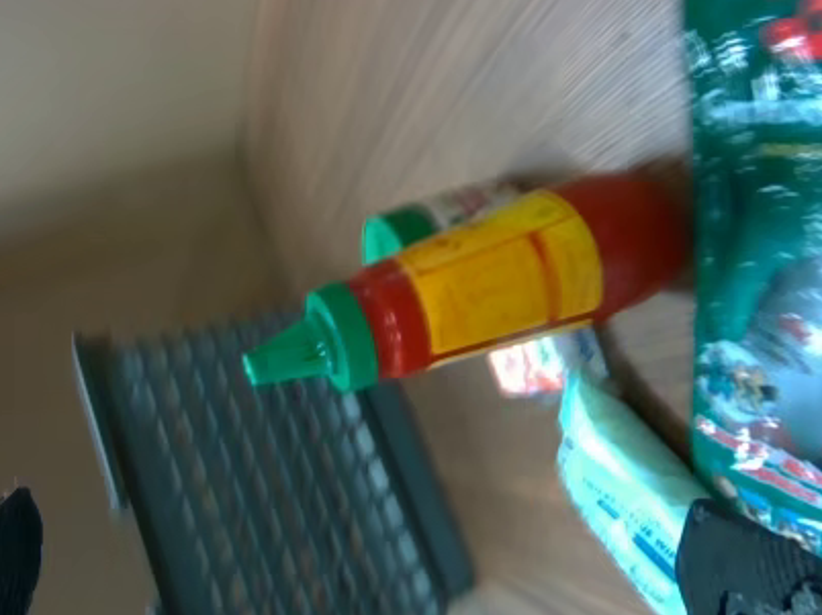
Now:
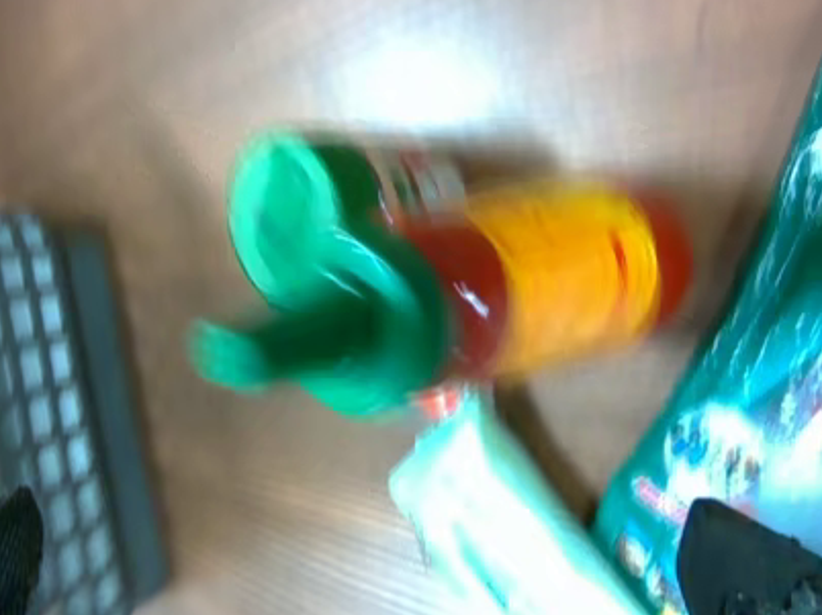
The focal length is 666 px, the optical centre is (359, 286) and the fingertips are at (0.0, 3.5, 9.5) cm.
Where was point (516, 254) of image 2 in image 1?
[430, 277]
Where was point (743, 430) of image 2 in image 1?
[746, 359]
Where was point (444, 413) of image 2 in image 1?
[559, 390]
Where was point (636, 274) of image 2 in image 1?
[566, 258]
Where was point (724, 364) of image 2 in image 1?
[714, 302]
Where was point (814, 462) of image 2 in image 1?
[805, 375]
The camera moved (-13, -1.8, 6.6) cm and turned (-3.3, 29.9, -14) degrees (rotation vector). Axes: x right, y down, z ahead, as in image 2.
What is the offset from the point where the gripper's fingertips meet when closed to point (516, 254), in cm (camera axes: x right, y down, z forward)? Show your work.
Match in image 1: (430, 277)
Lens distortion: small
Without the rotation = (430, 277) rotated by (3.3, -29.9, 14) degrees = (74, 209)
Disparity in x = 74 - 516 = -442 px
Pixels from centre = 74 - 359 = -285 px
Depth = (focal length * move right - pixels from centre * move ahead) / disparity = (666 * (-13) - (-285) * 6.6) / (-442) = (-8658 - (-1881)) / (-442) = -6777 / (-442) = 15.3 cm
Right of the camera = (x - centre x) * depth / focal length = (516 - 359) * 15.3 / 666 = 3.6 cm
Down from the camera = (y - centre y) * depth / focal length = (254 - 286) * 15.3 / 666 = -0.7 cm
From the fingertips = (right, down, depth) - fingertips = (3.6, -0.7, 15.3) - (0.0, 3.5, 9.5) = (3.6, -4.2, 5.8) cm
Between the fingers? no
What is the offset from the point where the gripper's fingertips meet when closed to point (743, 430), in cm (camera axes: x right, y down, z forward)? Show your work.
Match in image 1: (746, 359)
Lens distortion: small
Without the rotation = (746, 359) rotated by (3.3, -29.9, 14) degrees = (344, 353)
Disparity in x = 344 - 743 = -399 px
Pixels from centre = 344 - 359 = -15 px
Depth = (focal length * move right - pixels from centre * move ahead) / disparity = (666 * (-13) - (-15) * 6.6) / (-399) = (-8658 - (-99)) / (-399) = -8559 / (-399) = 21.5 cm
Right of the camera = (x - centre x) * depth / focal length = (743 - 359) * 21.5 / 666 = 12.4 cm
Down from the camera = (y - centre y) * depth / focal length = (430 - 286) * 21.5 / 666 = 4.6 cm
From the fingertips = (right, down, depth) - fingertips = (12.4, 4.6, 21.5) - (0.0, 3.5, 9.5) = (12.4, 1.1, 12.0) cm
Between the fingers? no
